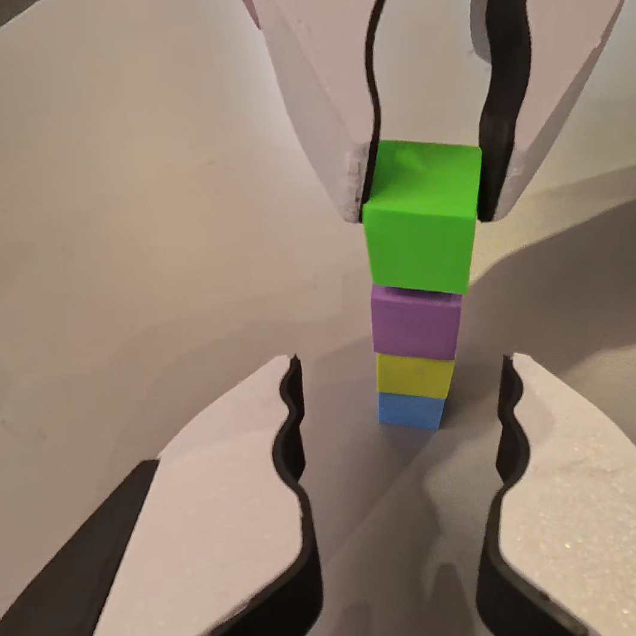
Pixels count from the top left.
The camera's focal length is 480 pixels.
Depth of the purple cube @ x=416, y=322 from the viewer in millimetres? approximately 137 mm
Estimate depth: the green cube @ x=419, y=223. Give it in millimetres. approximately 112 mm
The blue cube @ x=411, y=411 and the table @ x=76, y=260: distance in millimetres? approximately 186 mm
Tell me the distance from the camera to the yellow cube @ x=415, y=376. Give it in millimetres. approximately 158 mm
